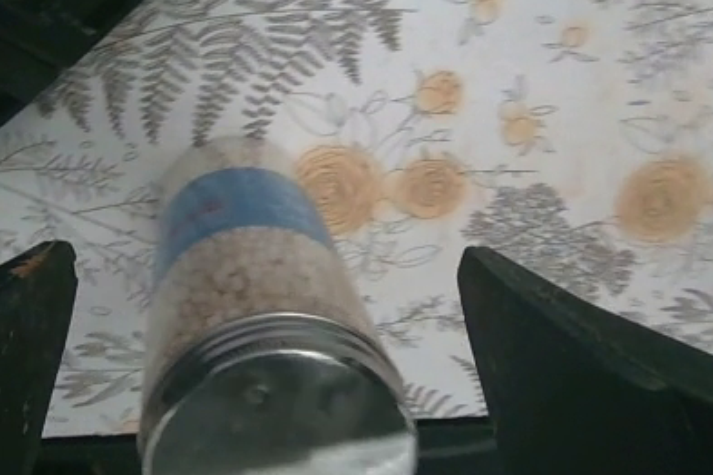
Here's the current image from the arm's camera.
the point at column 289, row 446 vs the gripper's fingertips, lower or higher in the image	lower
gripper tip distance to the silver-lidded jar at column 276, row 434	3.4 centimetres
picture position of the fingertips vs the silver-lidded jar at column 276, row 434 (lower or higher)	higher
